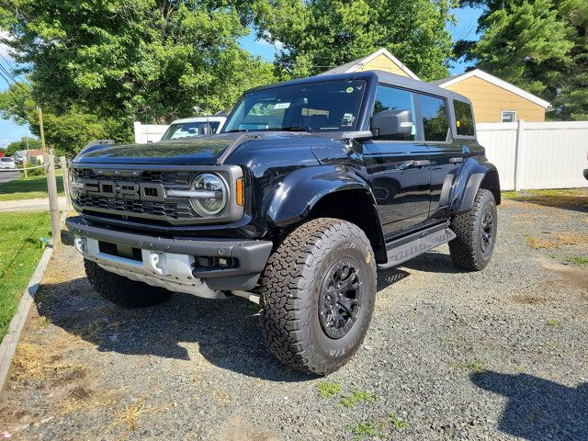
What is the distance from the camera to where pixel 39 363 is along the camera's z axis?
3.10m

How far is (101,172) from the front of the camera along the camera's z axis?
2.98m

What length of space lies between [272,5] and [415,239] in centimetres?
1657

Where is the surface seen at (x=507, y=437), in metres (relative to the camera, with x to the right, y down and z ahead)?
(1.06, 1.08, 2.22)

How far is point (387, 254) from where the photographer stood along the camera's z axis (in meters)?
3.50

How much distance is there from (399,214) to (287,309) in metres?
1.64

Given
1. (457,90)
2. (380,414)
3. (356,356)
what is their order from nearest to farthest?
1. (380,414)
2. (356,356)
3. (457,90)

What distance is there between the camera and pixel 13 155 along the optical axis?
227ft

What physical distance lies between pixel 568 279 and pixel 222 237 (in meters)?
4.02

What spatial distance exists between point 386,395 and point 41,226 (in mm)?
7628

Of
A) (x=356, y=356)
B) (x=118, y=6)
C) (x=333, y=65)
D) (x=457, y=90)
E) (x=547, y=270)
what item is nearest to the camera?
(x=356, y=356)

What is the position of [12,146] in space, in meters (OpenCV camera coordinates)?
(-47.57, -12.49, 75.38)

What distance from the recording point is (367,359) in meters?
3.09

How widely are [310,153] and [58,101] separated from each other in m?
14.9

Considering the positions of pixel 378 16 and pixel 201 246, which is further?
pixel 378 16

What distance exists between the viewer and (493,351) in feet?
10.3

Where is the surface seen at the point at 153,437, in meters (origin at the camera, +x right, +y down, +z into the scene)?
(-0.72, 1.11, 2.28)

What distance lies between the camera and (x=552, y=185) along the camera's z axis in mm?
12594

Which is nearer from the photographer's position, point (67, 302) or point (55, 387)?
point (55, 387)

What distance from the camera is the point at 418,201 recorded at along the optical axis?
4012 mm

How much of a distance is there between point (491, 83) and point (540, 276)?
15.5 meters

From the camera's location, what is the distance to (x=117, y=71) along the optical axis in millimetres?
12203

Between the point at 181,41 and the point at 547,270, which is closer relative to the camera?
the point at 547,270
